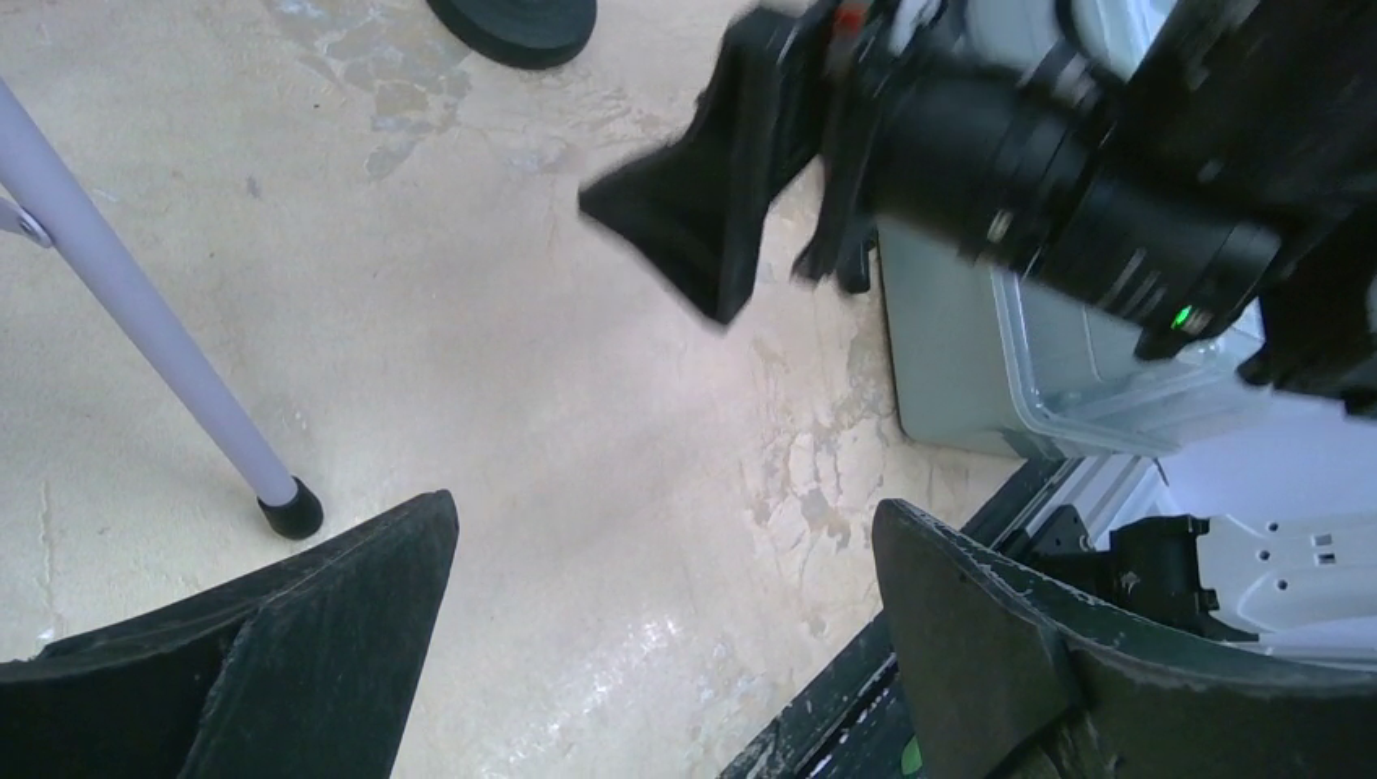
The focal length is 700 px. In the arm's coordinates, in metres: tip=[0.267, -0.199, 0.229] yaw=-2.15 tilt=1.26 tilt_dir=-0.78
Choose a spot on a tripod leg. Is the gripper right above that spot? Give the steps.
Tripod leg: pixel (36, 177)
Spot straight below the gripper: (423, 586)
Offset right in the image ≈ -0.133 m
Offset up in the image ≈ 0.076 m
Image right, in the arm's axes = (cos(yaw), sin(yaw)) = (cos(-2.15), sin(-2.15)) = (-0.547, -0.837)
Image up, in the arm's axes = (-sin(yaw), cos(yaw)) = (0.837, -0.547)
Move = offset right × image right + offset up × image up = -0.133 × (-0.547, -0.837) + 0.076 × (0.837, -0.547) = (0.136, 0.070) m
Goal = tip + move = (0.267, -0.199) + (0.136, 0.070) = (0.403, -0.129) m
Length of the move = √(0.136² + 0.070²) = 0.153 m
Lined up (within 0.02 m)? 0.153 ≥ 0.02, so no
